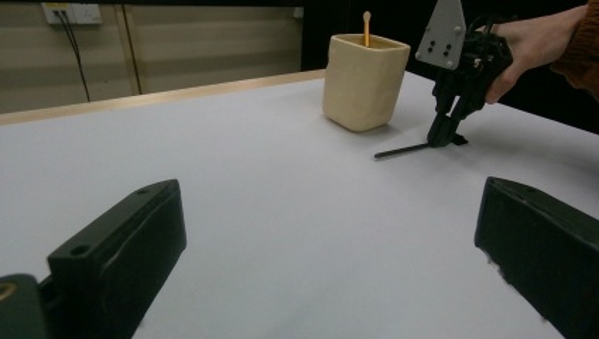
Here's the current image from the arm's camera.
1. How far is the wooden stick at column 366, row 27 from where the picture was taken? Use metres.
0.420 metres from the camera.
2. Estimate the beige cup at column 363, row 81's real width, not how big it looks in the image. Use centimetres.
9.6 centimetres, roughly.
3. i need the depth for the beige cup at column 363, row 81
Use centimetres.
It's 37.4 centimetres away.
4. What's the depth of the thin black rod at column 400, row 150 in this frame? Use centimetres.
Its depth is about 37.8 centimetres.
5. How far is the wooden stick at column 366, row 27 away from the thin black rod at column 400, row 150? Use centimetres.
approx 18.0 centimetres
